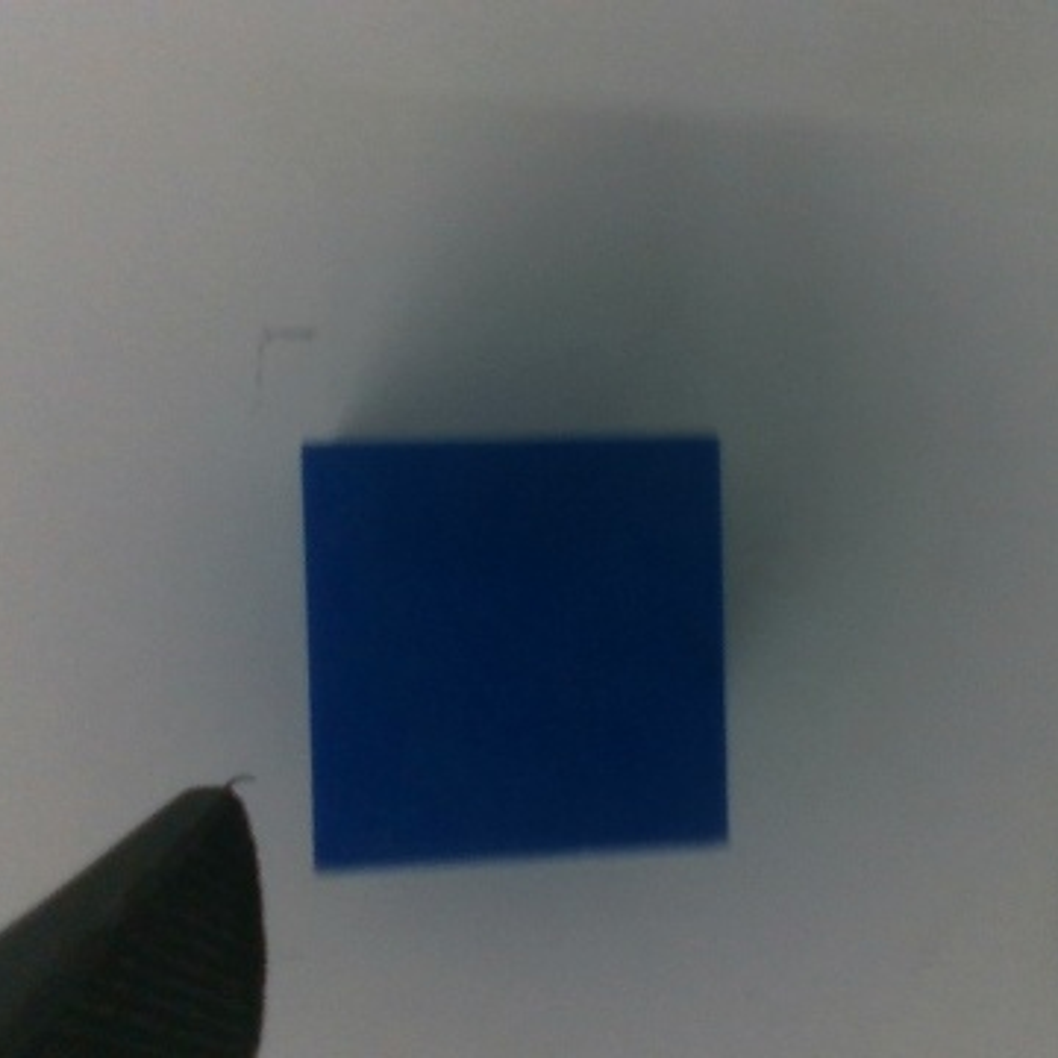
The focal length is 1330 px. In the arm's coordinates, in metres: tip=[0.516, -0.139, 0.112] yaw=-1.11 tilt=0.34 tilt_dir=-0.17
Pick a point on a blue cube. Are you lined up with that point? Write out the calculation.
Blue cube: pixel (515, 556)
Where the gripper would land: (556, 717)
Error right in the image ≈ -0.005 m
Error up in the image ≈ 0.022 m
Image right, in the arm's axes = (cos(yaw), sin(yaw)) = (cos(-1.11), sin(-1.11)) = (0.445, -0.896)
Image up, in the arm's axes = (-sin(yaw), cos(yaw)) = (0.896, 0.445)
Move = error right * image right + error up * image up = -0.005 * (0.445, -0.896) + 0.022 * (0.896, 0.445) = (0.017, 0.014) m
Goal = tip + move = (0.516, -0.139) + (0.017, 0.014) = (0.533, -0.125) m
Distance to move = sqrt(0.017^2 + 0.014^2) = 0.022 m
Lined up (within 0.02 m)? 0.022 >= 0.02, so no
